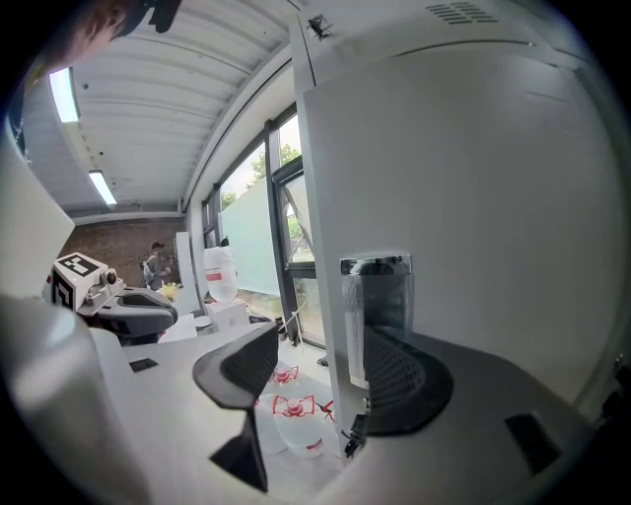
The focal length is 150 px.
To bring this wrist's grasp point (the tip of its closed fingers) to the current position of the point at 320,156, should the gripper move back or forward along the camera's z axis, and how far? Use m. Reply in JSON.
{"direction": "forward", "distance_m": 0.026}

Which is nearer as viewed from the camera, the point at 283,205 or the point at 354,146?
the point at 354,146

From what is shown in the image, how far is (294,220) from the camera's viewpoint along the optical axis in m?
1.318

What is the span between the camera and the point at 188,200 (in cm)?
270.7

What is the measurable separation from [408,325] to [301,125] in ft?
0.741

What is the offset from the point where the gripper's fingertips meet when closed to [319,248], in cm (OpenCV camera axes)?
(1.0, -5.6, 3.5)

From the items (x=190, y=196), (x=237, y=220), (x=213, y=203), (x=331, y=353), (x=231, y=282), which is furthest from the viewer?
(x=190, y=196)

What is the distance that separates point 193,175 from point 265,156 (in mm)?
1721

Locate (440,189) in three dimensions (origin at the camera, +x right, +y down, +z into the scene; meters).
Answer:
(0.082, -0.041, 0.078)

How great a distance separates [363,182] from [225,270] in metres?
1.307

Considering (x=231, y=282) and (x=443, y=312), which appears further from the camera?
(x=231, y=282)

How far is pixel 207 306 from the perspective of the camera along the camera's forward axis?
1081mm

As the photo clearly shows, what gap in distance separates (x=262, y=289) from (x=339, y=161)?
1.752 meters

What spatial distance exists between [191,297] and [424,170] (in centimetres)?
368.2

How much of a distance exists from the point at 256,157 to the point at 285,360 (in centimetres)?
207.5

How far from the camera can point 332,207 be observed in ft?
0.427

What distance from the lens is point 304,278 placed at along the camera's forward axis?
4.148ft

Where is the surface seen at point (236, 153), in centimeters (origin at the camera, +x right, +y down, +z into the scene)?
(-106.6, -128.4, 161.4)

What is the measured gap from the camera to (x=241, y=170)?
1.740 metres

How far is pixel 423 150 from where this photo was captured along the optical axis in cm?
8.0

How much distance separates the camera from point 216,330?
41.30 inches

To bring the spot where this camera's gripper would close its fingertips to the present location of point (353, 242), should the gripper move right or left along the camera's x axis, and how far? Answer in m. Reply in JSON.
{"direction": "right", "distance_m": 0.039}

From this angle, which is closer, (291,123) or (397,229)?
(397,229)

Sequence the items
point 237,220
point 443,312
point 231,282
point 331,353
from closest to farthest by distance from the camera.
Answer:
point 443,312 < point 331,353 < point 231,282 < point 237,220

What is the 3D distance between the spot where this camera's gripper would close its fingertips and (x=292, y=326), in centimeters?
138.1

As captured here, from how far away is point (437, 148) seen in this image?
74 millimetres

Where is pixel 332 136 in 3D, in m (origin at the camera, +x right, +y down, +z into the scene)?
(0.015, -0.110, 0.122)
